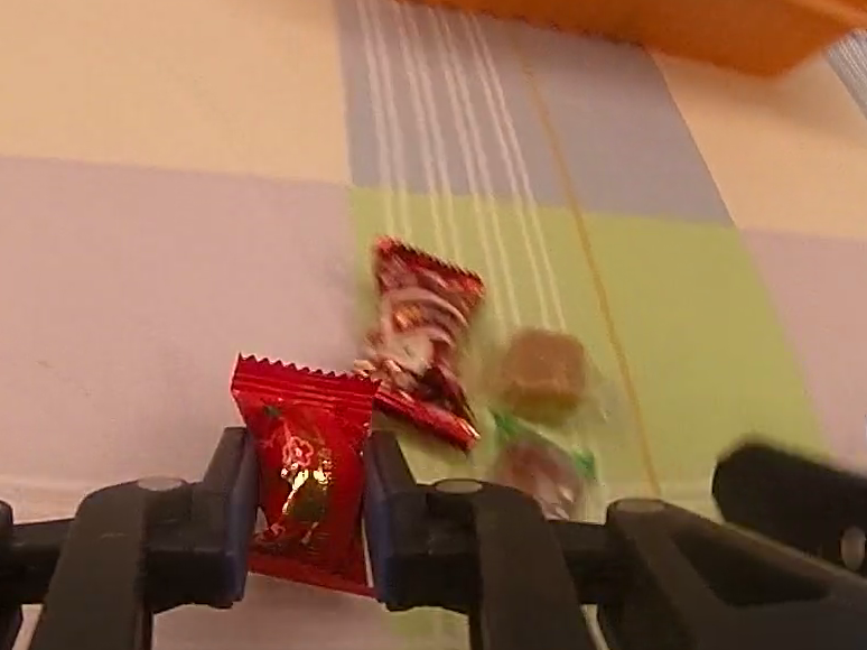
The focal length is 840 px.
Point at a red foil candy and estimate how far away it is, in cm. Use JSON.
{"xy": [305, 466], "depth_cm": 14.7}
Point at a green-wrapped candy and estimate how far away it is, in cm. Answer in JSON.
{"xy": [539, 466], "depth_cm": 18.2}
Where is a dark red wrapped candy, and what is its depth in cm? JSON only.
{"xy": [418, 342], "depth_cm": 19.7}
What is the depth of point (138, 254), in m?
0.22
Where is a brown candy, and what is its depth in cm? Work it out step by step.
Pixel: (544, 372)
Edges: (488, 370), (589, 381)
Apparent span = √((589 - 488)² + (381 - 370)²) = 102 px
Physical span ≈ 2.6 cm
Distance = focal length × physical span / apparent span = 840 × 2.6 / 102 = 21.4 cm
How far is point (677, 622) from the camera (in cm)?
6.9
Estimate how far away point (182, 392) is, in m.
0.20
